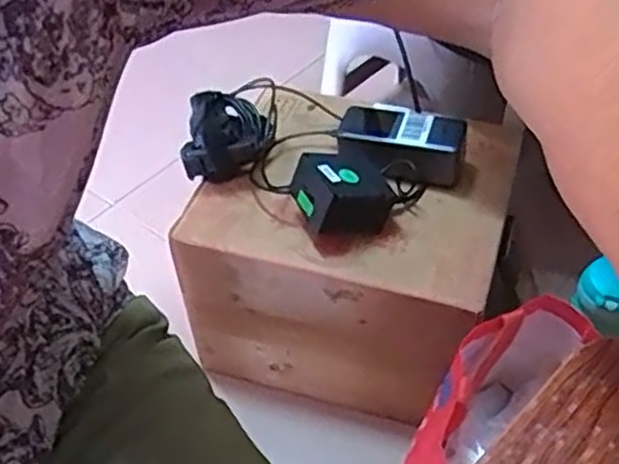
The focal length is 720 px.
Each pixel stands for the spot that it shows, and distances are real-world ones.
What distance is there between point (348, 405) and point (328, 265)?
0.718ft

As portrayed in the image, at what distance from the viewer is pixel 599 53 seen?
21.3cm

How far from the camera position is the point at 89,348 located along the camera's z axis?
361 millimetres

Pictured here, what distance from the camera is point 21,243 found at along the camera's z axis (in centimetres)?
21.9

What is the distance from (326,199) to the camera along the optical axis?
67.4 cm

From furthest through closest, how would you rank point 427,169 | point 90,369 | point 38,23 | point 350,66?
point 350,66
point 427,169
point 90,369
point 38,23

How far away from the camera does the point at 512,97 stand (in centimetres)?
25.3

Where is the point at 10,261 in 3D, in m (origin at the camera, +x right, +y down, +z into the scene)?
(-0.089, 0.009, 0.220)

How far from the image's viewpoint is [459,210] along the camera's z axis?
755 millimetres

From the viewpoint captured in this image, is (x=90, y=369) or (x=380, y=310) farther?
(x=380, y=310)

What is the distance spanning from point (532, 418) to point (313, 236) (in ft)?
1.579

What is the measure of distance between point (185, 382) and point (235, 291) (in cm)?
36.9

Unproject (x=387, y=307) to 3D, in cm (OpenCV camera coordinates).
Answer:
(7.5, 7.3, 69.1)

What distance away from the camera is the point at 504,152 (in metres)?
0.806

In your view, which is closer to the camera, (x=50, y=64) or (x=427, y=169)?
(x=50, y=64)

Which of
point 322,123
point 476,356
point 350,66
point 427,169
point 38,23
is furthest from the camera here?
point 350,66

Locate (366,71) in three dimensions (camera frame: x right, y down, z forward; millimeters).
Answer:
(79, -223, 994)

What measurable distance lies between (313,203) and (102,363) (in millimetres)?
349

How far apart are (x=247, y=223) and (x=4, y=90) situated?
1.856ft

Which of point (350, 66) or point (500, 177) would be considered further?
point (350, 66)

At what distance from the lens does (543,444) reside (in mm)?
236

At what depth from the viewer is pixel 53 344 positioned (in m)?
0.344

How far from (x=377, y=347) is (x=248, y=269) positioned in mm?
156
